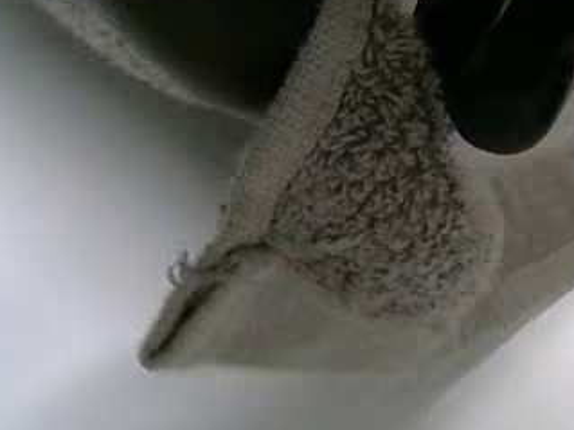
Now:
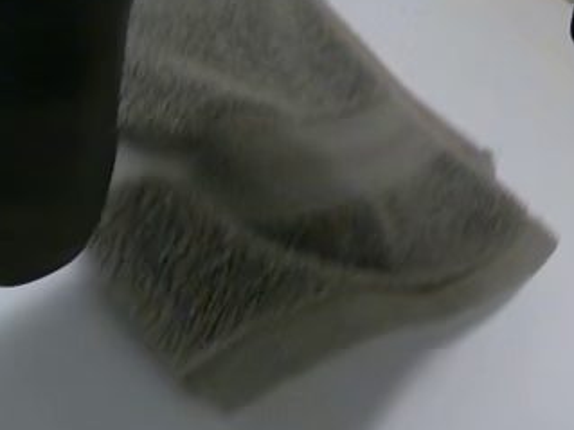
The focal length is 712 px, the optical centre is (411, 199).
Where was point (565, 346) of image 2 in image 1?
out of view
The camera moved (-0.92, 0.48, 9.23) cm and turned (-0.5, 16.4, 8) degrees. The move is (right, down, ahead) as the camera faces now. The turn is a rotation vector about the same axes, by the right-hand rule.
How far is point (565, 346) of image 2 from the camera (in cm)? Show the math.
Same point in image 1: out of view, so can't triangulate
Depth by eye ≈ 30.2 cm
